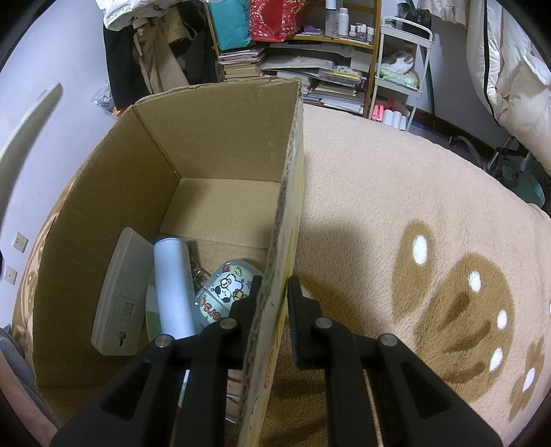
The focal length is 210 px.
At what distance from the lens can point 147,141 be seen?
157mm

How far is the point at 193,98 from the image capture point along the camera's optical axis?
125 mm

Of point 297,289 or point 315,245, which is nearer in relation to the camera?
point 297,289

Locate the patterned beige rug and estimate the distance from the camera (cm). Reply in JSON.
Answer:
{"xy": [413, 213], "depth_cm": 18.4}

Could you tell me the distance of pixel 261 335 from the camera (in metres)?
0.07

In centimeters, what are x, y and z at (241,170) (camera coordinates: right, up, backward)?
(-3.2, 5.5, -19.6)

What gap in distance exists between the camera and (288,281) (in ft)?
0.35

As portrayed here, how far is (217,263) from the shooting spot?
0.17m

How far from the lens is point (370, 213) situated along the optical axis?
188mm

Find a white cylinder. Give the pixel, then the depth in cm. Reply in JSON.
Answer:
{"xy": [172, 285], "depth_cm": 13.5}

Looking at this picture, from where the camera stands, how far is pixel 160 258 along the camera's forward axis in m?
0.14

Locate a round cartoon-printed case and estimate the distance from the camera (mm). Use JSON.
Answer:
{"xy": [224, 292], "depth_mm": 138}

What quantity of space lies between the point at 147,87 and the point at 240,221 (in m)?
1.05

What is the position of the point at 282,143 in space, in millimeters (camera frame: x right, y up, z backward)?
(6, 65, -156)

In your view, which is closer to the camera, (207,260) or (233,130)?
(233,130)

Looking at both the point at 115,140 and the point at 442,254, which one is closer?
the point at 115,140

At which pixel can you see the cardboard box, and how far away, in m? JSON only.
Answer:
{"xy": [220, 137], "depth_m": 0.159}

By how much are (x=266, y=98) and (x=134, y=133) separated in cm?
11.6

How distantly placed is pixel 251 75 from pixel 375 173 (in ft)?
2.85

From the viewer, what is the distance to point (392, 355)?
0.06 meters

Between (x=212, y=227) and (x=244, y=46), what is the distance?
88.7 centimetres
